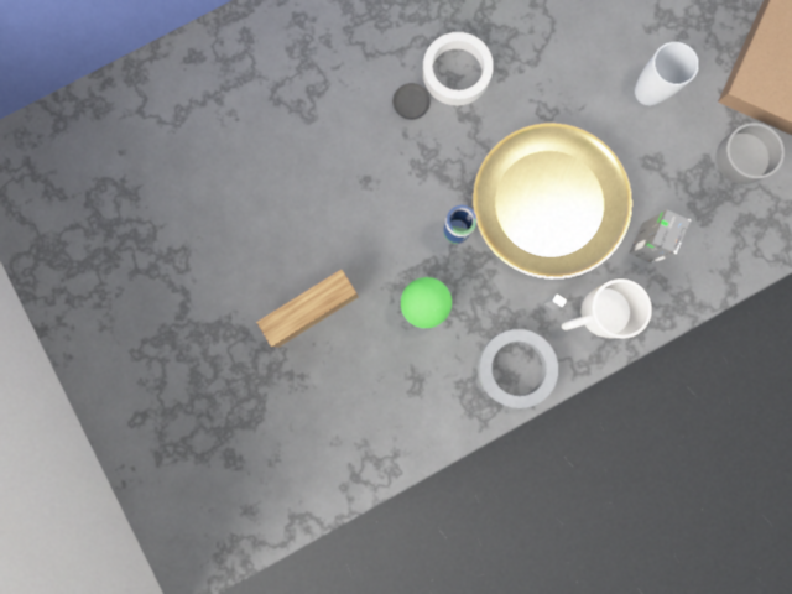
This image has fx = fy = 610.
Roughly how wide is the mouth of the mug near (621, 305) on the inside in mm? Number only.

72

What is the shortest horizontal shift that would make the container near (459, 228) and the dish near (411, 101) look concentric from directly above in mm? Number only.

202

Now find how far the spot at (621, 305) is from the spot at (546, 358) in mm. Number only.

139

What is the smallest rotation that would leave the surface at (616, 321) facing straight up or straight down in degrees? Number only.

0

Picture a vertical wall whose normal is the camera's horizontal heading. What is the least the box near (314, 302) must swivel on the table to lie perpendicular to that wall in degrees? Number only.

59

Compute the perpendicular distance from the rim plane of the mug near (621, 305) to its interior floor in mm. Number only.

60

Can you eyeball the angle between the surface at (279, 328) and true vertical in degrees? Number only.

90

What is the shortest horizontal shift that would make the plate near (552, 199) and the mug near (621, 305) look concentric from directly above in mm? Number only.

177

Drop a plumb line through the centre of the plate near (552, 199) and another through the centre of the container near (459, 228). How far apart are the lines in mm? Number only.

141

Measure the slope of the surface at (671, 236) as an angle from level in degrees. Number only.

0

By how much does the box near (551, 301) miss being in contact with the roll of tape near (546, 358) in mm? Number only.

45

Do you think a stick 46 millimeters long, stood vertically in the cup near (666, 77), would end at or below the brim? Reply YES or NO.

YES.

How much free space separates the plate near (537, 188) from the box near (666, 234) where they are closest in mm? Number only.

21

